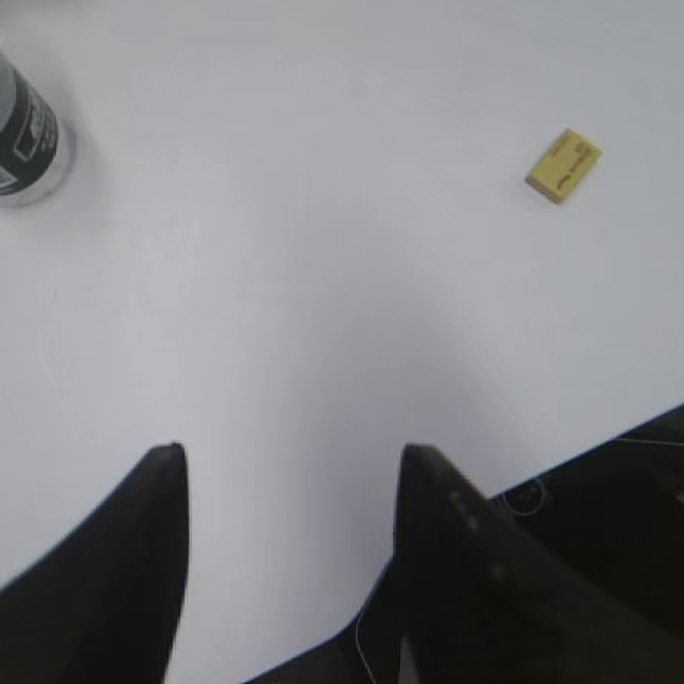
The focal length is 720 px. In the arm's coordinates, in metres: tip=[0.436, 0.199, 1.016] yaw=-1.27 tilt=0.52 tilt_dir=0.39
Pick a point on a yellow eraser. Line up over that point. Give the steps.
Yellow eraser: pixel (570, 158)
Going straight down, the gripper lands at: (302, 442)
Error right in the image ≈ 0.132 m
Error up in the image ≈ 0.142 m
Image right, in the arm's axes = (cos(yaw), sin(yaw)) = (cos(-1.27), sin(-1.27)) = (0.296, -0.955)
Image up, in the arm's axes = (-sin(yaw), cos(yaw)) = (0.955, 0.296)
Move = error right × image right + error up × image up = 0.132 × (0.296, -0.955) + 0.142 × (0.955, 0.296) = (0.175, -0.084) m
Target = tip + move = (0.436, 0.199) + (0.175, -0.084) = (0.611, 0.115) m
Length of the move = √(0.175² + (-0.084)²) = 0.194 m
Already lined up (within 0.02 m)? 0.194 ≥ 0.02, so no
